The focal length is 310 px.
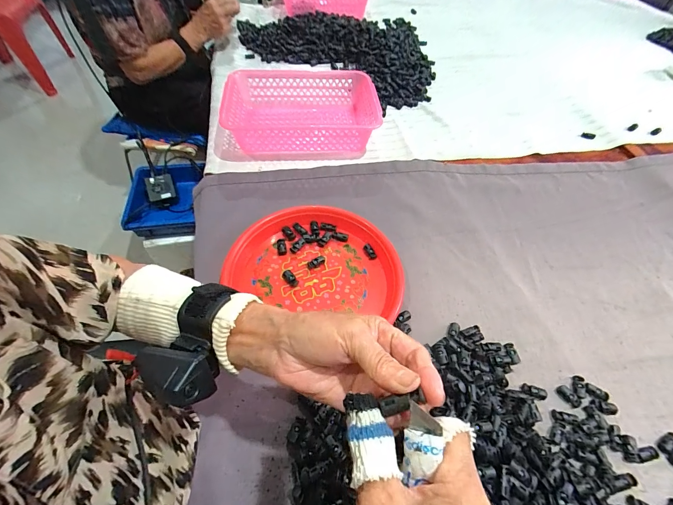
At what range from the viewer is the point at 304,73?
0.71 metres

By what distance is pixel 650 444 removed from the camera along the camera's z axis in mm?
379

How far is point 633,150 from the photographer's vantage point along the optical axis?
71.1 cm

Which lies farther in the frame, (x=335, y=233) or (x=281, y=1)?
(x=281, y=1)

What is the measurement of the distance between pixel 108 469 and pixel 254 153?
1.792 ft

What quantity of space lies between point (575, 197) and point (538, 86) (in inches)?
16.68

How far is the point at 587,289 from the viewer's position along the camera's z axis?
1.655ft

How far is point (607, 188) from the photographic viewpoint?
64.4cm

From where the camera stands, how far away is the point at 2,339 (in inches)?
8.16

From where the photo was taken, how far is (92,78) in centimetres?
175.5

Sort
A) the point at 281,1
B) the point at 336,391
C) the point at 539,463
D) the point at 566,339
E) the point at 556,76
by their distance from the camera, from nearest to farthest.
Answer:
the point at 336,391, the point at 539,463, the point at 566,339, the point at 556,76, the point at 281,1

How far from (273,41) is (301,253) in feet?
2.54

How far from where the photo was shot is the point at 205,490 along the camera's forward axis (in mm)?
328

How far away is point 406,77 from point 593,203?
0.52 m

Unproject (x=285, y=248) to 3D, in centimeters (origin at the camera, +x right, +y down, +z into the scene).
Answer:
(-8.1, -0.7, 50.3)

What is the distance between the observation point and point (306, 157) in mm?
665

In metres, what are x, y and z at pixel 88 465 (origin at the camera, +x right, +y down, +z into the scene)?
(-0.201, 0.173, 0.255)

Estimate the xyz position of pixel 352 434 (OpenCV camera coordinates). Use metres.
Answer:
(0.009, 0.102, 0.177)

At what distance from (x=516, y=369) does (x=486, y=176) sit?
15.46 inches

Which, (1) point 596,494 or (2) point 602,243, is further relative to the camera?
(2) point 602,243

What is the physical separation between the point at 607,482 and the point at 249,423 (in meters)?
0.40

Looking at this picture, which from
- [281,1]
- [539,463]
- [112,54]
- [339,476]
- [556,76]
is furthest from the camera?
[281,1]

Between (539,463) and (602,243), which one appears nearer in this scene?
(539,463)
